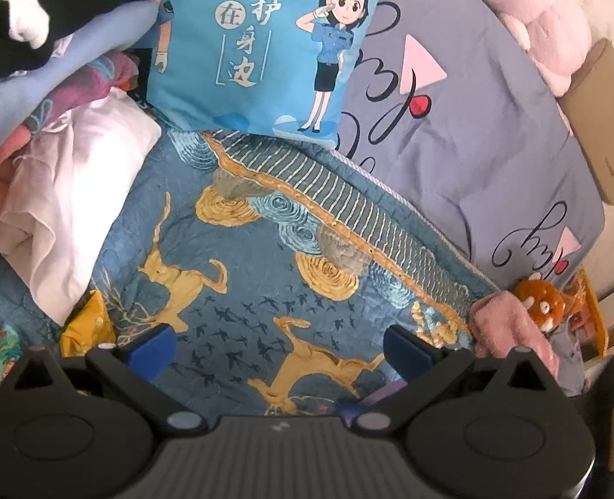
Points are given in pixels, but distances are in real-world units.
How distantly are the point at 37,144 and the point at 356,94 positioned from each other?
494 mm

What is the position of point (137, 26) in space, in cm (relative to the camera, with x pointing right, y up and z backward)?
(-14.9, 20.5, -21.2)

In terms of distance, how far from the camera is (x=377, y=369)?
1.135 ft

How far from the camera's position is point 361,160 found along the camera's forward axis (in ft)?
1.899

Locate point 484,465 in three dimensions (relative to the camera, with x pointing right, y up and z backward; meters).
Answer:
(0.034, -0.039, -0.043)

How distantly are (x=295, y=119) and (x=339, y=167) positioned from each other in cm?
16.7

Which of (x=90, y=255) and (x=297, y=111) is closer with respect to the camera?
(x=90, y=255)

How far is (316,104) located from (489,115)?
0.357 m

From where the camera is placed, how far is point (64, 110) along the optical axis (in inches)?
6.79

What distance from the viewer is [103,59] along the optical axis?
0.190 meters

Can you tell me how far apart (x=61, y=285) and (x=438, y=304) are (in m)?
0.537

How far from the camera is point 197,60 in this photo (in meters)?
0.294

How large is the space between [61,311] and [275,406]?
0.623 ft

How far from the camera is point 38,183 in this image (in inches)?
6.47

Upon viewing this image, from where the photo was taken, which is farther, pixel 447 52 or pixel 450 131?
pixel 450 131

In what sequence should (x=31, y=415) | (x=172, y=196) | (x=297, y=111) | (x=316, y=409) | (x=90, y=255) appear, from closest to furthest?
1. (x=31, y=415)
2. (x=90, y=255)
3. (x=316, y=409)
4. (x=172, y=196)
5. (x=297, y=111)

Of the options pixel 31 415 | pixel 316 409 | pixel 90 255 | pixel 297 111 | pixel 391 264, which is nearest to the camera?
pixel 31 415

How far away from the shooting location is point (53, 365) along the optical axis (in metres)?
0.064

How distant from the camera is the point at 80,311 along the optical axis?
209 mm

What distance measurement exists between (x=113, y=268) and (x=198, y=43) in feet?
0.815

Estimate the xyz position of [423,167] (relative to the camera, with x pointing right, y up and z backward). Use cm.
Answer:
(22.5, 15.5, -57.8)

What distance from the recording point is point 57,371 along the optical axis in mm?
62
